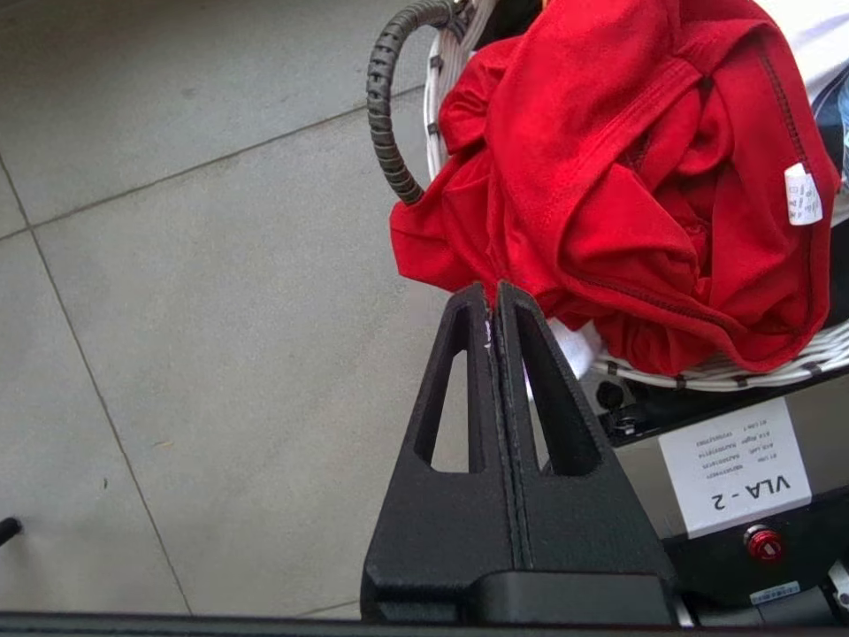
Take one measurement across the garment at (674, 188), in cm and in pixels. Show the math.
Real span ≈ 20.3 cm
Opposite edges: (428, 188), (837, 188)
Span in the image = 837 - 428 = 409 px
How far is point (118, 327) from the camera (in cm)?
70.8
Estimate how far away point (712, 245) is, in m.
0.297
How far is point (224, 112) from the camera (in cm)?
66.4
